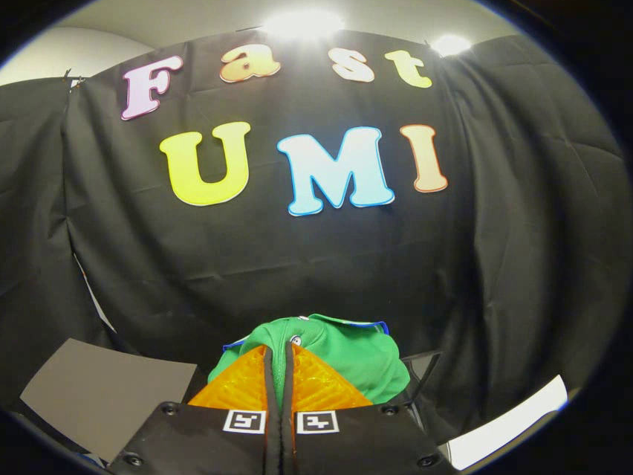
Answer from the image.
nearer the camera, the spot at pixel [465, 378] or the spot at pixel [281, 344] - the spot at pixel [281, 344]
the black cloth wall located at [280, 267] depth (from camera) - 0.83 m
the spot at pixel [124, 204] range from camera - 0.68 m
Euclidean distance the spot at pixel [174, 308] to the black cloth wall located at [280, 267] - 0.47 m
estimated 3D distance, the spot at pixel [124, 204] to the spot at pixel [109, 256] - 0.24 m
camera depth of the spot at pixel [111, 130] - 0.59 m
